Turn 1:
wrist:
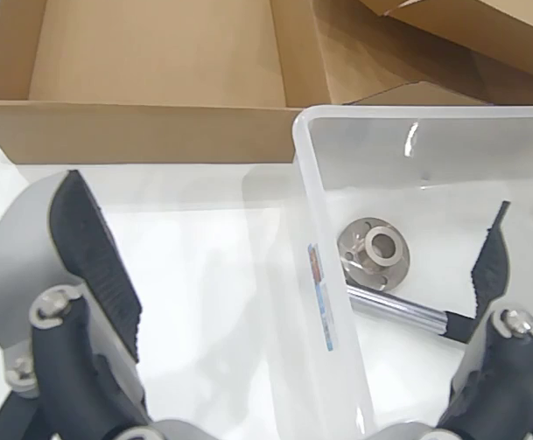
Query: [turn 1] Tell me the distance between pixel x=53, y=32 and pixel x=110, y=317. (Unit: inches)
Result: About 13.3 inches.
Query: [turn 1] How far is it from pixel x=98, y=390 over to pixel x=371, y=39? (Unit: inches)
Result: About 13.2 inches.
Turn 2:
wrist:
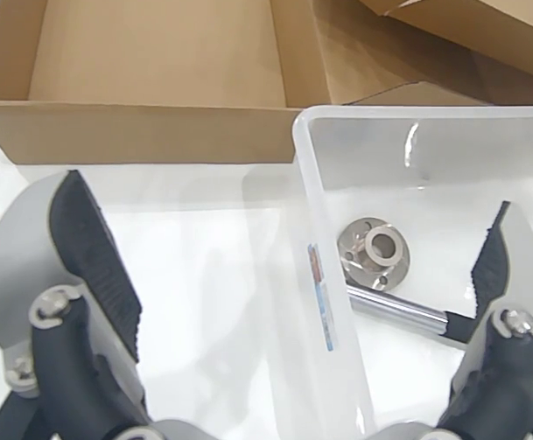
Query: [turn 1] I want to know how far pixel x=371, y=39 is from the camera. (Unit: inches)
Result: About 13.2 inches.
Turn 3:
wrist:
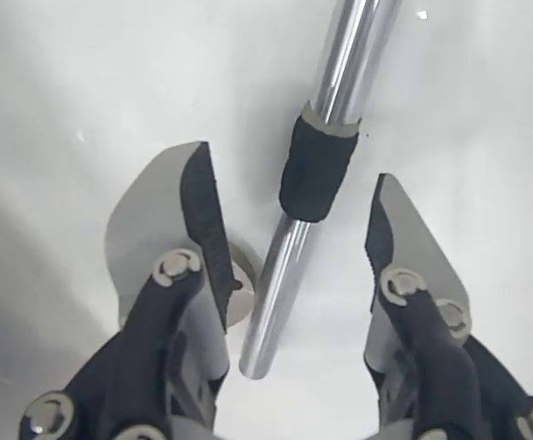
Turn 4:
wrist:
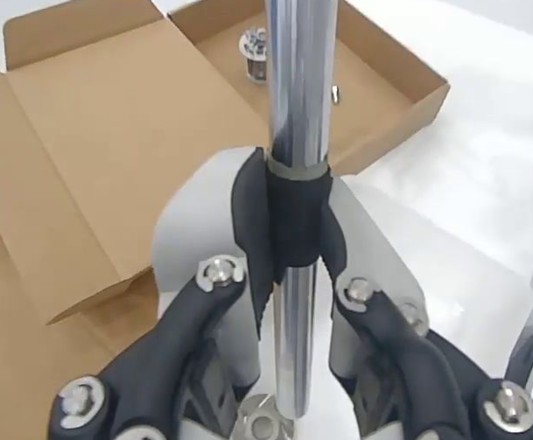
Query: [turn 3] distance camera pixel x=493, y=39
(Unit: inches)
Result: About 4.8 inches.
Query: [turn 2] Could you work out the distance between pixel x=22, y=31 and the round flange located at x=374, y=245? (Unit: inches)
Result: About 12.4 inches.
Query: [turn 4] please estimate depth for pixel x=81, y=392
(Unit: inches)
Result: About 3.1 inches.
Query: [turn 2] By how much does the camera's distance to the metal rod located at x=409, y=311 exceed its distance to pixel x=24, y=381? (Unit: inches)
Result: About 8.8 inches.
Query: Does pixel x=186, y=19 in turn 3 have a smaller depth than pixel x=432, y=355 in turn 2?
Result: Yep.
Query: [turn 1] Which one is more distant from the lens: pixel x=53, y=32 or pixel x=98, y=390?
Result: Pixel x=53, y=32.
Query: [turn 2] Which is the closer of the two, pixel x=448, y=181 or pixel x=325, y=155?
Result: Pixel x=325, y=155.
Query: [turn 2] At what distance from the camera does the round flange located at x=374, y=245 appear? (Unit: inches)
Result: About 12.6 inches.
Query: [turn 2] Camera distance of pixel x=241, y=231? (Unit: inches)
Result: About 12.4 inches.
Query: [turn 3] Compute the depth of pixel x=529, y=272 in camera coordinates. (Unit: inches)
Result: About 7.5 inches.
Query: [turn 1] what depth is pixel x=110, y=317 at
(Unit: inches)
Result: About 3.9 inches.
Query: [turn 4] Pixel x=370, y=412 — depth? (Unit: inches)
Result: About 3.6 inches.
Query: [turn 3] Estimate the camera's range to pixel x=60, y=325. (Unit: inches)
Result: About 7.6 inches.
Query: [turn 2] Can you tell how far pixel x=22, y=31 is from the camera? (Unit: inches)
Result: About 12.0 inches.
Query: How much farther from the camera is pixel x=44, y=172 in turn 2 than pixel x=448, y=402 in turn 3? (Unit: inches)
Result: 9.1 inches.
